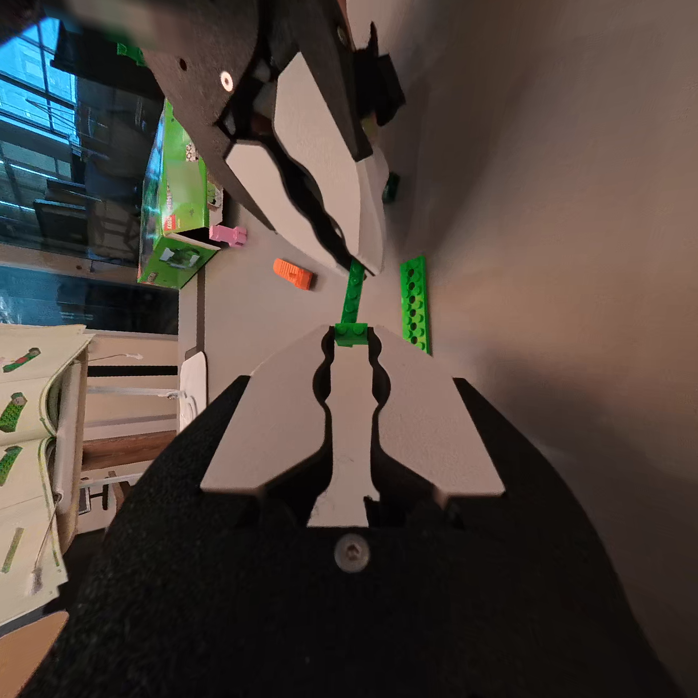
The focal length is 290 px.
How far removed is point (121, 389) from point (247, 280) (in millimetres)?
317

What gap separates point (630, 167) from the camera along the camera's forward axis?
0.11 meters

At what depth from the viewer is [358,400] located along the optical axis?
8.17 inches

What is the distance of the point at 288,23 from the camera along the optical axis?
0.335ft

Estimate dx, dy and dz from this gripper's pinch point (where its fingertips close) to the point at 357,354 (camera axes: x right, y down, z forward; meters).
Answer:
(0.005, 0.014, 0.067)

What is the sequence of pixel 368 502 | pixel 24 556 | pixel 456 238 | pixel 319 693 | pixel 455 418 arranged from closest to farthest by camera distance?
pixel 319 693 → pixel 455 418 → pixel 456 238 → pixel 368 502 → pixel 24 556

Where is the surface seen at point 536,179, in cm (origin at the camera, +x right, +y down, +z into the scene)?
(8.2, -7.5, 12.9)

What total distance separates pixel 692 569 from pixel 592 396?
0.184 ft

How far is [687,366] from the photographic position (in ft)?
0.31

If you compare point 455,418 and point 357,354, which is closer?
point 455,418

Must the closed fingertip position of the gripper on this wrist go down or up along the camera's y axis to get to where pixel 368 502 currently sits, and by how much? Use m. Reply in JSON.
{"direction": "down", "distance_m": 0.111}

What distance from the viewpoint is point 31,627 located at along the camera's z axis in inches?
47.67

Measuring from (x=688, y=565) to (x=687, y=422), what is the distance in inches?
1.75

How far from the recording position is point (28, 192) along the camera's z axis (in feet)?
11.95

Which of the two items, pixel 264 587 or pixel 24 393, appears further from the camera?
pixel 24 393

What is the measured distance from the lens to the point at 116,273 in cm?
340.4

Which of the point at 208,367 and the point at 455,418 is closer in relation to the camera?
the point at 455,418

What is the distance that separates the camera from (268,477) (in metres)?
0.07

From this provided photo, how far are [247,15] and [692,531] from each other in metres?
0.23

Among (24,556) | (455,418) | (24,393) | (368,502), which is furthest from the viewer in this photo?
(24,393)

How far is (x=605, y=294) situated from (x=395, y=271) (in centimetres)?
10.6

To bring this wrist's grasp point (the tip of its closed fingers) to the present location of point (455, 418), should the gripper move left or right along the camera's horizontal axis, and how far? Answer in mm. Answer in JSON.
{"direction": "right", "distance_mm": 29}

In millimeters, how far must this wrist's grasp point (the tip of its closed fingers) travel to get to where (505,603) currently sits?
113

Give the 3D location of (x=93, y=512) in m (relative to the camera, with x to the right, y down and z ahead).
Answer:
(-2.161, 1.382, 2.477)

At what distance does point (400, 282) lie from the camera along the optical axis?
0.601 ft

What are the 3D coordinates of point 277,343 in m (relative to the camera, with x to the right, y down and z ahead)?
(-0.073, -0.005, 0.301)

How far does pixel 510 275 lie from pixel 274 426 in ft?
0.41
